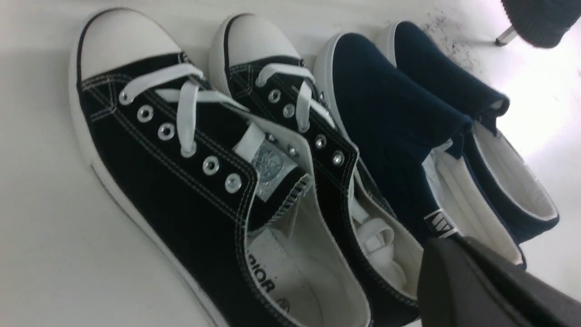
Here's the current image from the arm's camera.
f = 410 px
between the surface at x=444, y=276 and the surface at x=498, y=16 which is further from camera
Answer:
the surface at x=498, y=16
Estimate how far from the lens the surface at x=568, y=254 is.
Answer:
about 490 mm
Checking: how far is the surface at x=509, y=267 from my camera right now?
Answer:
about 100 mm
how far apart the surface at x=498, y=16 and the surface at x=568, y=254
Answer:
about 426 mm
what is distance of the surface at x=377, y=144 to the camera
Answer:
about 350 mm
